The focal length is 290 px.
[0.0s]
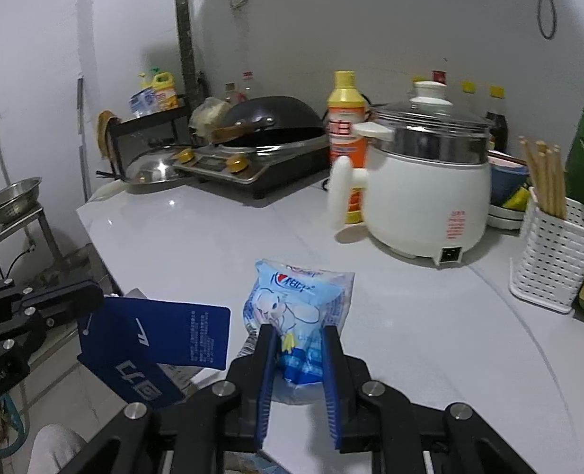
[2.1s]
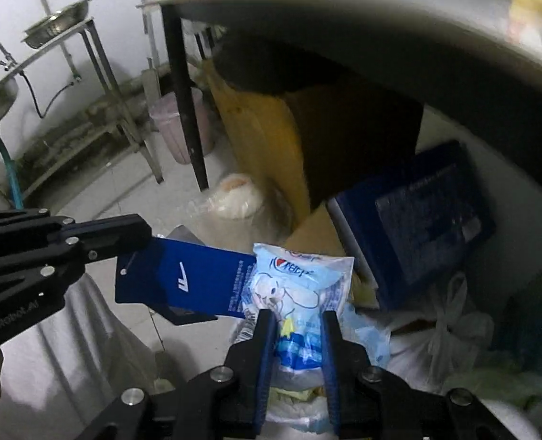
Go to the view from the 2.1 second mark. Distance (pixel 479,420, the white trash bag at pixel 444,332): 42.1cm
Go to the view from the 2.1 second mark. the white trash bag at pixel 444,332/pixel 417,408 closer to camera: pixel 417,408
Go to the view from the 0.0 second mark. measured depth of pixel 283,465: 16.0cm
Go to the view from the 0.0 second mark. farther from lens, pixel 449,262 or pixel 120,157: pixel 120,157
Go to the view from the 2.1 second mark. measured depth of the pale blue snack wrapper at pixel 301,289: 12.7cm
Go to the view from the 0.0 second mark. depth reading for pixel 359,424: 6.6cm
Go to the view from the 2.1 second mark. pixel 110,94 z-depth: 129.7cm
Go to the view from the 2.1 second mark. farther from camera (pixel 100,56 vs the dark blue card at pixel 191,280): pixel 100,56
